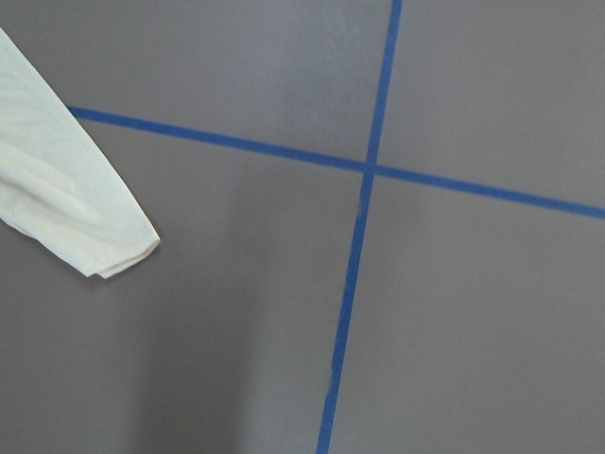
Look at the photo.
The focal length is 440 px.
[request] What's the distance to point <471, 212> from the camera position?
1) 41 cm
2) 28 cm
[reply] 1
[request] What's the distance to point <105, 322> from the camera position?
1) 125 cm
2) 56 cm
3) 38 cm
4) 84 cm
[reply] 3
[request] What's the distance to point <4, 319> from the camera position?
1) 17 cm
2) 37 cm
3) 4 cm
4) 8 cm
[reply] 2
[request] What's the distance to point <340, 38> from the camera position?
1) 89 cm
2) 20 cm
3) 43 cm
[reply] 3
